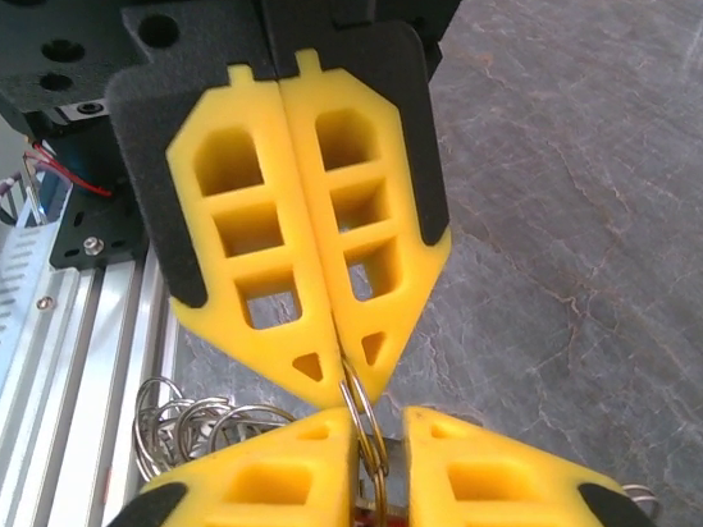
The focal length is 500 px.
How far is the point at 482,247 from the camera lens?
33.2 cm

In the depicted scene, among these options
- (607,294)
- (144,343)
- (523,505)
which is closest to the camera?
(523,505)

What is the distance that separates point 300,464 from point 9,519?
287mm

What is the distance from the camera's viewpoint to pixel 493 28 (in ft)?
1.61

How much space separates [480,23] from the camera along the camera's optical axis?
502 millimetres

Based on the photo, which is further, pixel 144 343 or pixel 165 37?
pixel 144 343

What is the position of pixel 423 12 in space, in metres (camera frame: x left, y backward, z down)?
(-0.017, -0.118, -0.061)

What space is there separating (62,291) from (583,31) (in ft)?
1.67

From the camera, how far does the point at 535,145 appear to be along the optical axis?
38.3cm

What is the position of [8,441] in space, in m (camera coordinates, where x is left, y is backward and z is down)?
(0.198, -0.303, 0.103)

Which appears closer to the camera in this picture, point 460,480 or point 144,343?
point 460,480

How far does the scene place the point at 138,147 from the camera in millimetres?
80

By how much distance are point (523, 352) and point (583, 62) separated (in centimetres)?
30.4

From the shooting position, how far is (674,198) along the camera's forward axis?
331mm

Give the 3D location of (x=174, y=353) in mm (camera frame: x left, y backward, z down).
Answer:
(110, -322, 56)

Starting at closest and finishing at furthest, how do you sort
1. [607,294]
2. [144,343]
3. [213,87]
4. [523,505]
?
[523,505], [213,87], [607,294], [144,343]

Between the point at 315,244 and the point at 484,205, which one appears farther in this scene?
the point at 484,205

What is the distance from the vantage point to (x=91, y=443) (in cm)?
29.6

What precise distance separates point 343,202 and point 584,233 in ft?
0.92

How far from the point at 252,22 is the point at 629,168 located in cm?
35.1

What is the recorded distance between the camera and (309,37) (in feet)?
0.28

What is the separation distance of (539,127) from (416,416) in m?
0.37

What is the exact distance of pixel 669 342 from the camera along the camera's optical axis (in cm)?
27.2
